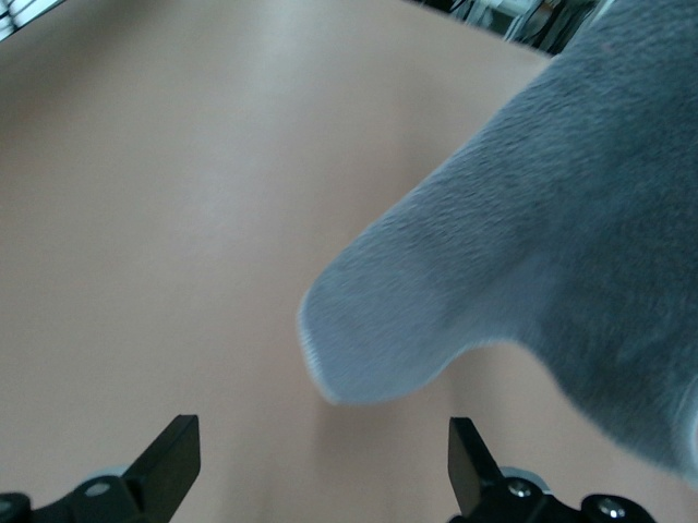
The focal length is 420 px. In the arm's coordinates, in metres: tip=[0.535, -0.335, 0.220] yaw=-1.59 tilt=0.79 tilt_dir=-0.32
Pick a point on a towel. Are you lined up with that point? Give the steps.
Towel: pixel (549, 240)
Where the gripper would land if lowered vertically: (262, 509)
Offset right in the image ~ 0.097 m
Offset up in the image ~ 0.081 m
Image right, in the arm's axes = (cos(yaw), sin(yaw)) = (cos(-1.59), sin(-1.59)) = (-0.019, -1.000)
Image up, in the arm's axes = (-sin(yaw), cos(yaw)) = (1.000, -0.019)
Move = offset right * image right + offset up * image up = 0.097 * (-0.019, -1.000) + 0.081 * (1.000, -0.019) = (0.079, -0.099) m
New position = tip + move = (0.535, -0.335) + (0.079, -0.099) = (0.614, -0.434) m
Distance to move = sqrt(0.079**2 + (-0.099)**2) = 0.127 m
Lined up (within 0.02 m)? 0.127 >= 0.02, so no
